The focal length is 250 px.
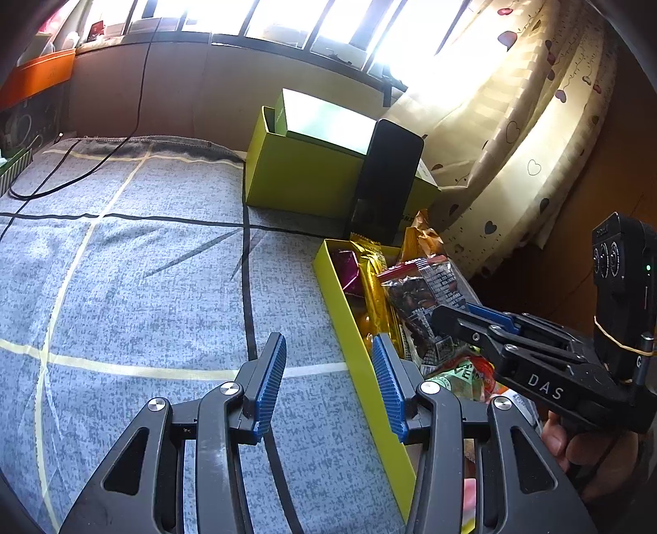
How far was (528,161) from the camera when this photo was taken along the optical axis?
0.523 metres

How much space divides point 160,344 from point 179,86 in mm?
500

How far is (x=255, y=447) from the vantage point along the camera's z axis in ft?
0.404

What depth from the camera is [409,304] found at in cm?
17.5

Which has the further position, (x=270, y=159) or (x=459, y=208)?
(x=459, y=208)

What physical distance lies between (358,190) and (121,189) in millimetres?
297

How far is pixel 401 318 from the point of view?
174 millimetres

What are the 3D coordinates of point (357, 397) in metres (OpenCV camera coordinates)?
(0.023, 0.091, 0.174)

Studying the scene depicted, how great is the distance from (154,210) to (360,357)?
24.9 centimetres

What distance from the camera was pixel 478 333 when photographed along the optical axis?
0.429 ft

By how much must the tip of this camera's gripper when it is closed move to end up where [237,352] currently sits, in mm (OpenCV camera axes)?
(-62, 19, 33)

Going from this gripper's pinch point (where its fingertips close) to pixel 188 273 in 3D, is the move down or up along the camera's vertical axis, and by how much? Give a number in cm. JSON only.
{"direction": "up", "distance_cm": 3.7}

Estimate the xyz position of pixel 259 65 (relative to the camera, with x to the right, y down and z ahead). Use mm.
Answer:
(-133, -417, 359)

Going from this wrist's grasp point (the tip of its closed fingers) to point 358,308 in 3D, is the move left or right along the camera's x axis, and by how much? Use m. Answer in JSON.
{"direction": "right", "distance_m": 0.028}

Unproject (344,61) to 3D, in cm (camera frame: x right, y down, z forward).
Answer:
(4.0, -47.9, 41.1)

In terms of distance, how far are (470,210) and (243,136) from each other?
0.697 m

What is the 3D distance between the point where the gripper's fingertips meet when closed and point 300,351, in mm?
62

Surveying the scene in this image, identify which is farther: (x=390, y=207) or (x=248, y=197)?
(x=390, y=207)

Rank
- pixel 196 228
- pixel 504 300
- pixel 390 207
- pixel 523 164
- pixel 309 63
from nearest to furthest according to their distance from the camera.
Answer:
pixel 196 228 < pixel 390 207 < pixel 309 63 < pixel 523 164 < pixel 504 300

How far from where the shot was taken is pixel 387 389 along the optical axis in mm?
86

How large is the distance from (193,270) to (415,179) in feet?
0.985

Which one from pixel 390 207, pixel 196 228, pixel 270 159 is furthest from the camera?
pixel 390 207

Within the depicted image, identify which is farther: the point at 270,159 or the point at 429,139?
the point at 429,139

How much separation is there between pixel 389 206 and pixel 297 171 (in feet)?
0.409

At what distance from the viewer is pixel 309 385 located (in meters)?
0.168

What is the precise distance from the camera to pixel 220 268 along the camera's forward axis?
0.207 meters

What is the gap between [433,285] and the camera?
0.181 metres
